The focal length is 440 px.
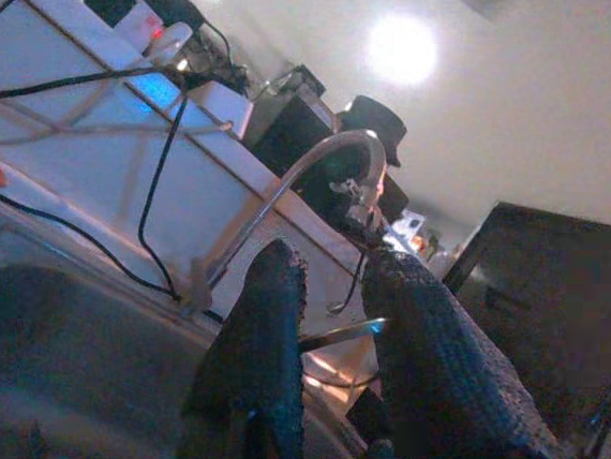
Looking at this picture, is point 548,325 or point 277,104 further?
point 277,104

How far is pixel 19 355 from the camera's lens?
41.9 centimetres

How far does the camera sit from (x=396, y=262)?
8.8cm

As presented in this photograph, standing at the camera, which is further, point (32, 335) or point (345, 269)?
point (345, 269)

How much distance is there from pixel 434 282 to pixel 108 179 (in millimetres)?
530

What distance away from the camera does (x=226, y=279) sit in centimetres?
64.6

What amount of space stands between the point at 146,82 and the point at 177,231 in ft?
0.64

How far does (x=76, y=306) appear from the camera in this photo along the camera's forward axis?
450 mm

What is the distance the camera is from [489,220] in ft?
2.37

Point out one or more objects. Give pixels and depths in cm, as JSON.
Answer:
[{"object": "faucet", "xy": [316, 156], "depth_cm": 57.1}]

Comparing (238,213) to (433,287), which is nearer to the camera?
(433,287)

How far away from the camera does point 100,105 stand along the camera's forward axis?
0.50 m

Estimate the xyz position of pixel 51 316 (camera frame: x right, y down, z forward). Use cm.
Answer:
(-26.1, 9.0, 43.2)

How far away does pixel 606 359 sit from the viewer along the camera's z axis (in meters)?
0.51

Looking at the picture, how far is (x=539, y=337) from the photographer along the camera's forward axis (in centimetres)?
56.9

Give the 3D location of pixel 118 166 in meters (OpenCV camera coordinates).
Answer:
(-0.235, -0.078, 0.532)

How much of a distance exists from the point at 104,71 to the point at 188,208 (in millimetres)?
195

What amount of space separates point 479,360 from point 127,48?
53.2 centimetres
